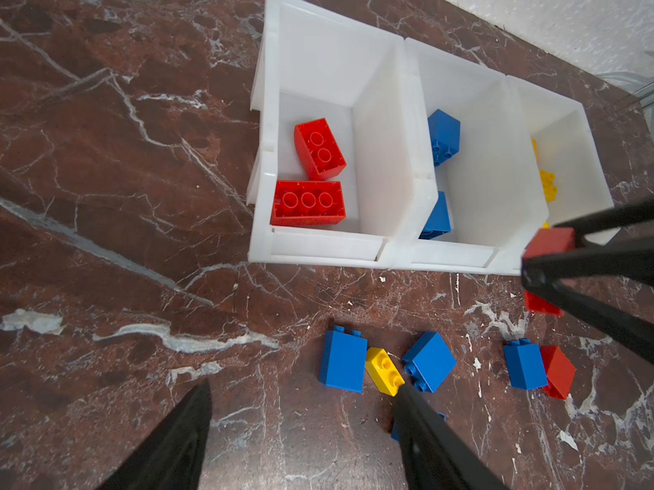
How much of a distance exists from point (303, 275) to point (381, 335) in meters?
0.088

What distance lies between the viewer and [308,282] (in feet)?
0.783

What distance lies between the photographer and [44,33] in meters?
0.197

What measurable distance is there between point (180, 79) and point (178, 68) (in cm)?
1.1

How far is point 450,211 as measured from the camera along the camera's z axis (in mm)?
326

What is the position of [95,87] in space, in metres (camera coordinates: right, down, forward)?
(-0.186, -0.119, 0.203)

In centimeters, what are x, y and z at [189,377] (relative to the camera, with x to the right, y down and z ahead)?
(-9.7, 8.7, 18.5)

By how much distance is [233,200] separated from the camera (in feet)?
0.747

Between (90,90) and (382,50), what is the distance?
242 mm

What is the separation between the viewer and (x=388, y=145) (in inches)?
9.37

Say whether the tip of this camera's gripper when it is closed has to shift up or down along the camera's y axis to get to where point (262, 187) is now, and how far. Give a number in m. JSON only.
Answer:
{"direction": "up", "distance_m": 0.083}

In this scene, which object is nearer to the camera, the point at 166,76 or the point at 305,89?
the point at 166,76

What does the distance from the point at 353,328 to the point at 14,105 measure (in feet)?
1.001

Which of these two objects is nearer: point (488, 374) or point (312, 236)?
point (312, 236)

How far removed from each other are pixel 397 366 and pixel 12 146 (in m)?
0.338

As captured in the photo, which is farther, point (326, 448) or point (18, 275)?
point (326, 448)

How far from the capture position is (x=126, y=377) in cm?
17.0

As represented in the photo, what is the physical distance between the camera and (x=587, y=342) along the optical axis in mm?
368

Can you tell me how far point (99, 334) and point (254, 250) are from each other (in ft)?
0.375

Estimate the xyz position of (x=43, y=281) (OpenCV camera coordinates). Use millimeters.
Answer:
(-186, 22, 163)

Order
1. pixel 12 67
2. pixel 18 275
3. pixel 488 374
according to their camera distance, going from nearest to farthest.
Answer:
pixel 18 275, pixel 12 67, pixel 488 374

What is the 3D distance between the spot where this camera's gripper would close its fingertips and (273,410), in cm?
13.0

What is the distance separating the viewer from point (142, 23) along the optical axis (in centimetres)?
23.2

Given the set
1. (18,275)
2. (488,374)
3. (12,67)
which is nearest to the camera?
(18,275)

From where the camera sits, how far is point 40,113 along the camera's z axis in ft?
0.602

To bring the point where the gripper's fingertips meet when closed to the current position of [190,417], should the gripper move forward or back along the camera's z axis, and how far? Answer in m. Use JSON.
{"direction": "back", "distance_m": 0.019}

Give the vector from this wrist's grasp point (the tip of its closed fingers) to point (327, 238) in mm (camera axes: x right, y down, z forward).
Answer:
(8, -55, 112)
